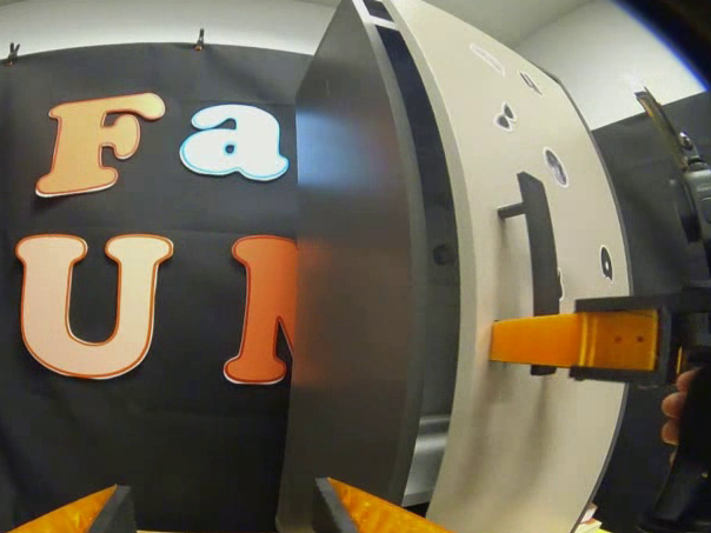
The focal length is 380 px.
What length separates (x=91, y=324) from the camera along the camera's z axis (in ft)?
1.789

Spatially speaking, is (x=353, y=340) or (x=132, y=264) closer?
(x=353, y=340)

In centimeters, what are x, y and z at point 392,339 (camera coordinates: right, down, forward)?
(3.2, 6.6, 30.5)

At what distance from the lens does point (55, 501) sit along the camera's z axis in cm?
42.8

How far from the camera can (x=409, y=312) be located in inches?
11.35

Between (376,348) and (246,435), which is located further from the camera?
(246,435)

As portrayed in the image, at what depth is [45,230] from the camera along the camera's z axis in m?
0.543

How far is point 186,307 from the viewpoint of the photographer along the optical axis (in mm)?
621

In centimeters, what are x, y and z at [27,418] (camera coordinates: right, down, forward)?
(-59.6, 32.0, 44.9)

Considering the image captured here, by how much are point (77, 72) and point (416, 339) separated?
39.50 inches

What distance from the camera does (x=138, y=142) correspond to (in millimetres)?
662

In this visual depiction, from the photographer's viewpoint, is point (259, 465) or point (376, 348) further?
point (259, 465)

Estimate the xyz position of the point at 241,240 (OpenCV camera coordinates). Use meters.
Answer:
(-0.209, -0.057, 0.679)

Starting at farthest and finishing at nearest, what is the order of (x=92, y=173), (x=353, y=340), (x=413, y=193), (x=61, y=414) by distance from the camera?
(x=92, y=173)
(x=61, y=414)
(x=353, y=340)
(x=413, y=193)

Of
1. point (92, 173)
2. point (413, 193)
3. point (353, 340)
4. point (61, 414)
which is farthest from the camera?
point (92, 173)

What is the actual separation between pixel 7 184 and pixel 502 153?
2.836 feet

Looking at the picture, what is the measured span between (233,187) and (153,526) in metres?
0.821

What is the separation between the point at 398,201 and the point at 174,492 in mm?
693

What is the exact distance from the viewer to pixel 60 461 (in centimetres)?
45.7

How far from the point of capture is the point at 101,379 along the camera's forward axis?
528mm

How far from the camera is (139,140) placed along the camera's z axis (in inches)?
26.18

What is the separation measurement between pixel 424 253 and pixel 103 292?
577 mm

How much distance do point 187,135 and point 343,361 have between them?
63.4cm
